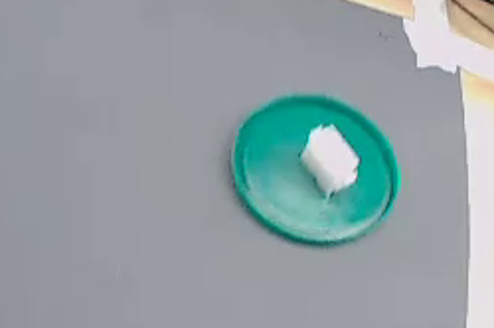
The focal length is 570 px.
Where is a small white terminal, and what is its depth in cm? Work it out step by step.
Position in the image: (329, 159)
Edge pixels: (310, 131), (349, 186)
Size in the image = sqrt((349 - 310)**2 + (186 - 131)**2) = 67 px
True size ~ 3.3 cm
Depth = focal length * true size / size in the image = 570 * 3.3 / 67 = 28.1 cm
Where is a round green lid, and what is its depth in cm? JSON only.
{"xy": [279, 194], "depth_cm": 27.1}
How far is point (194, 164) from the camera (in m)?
0.277
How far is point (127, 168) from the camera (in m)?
0.269
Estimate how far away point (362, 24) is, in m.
0.358
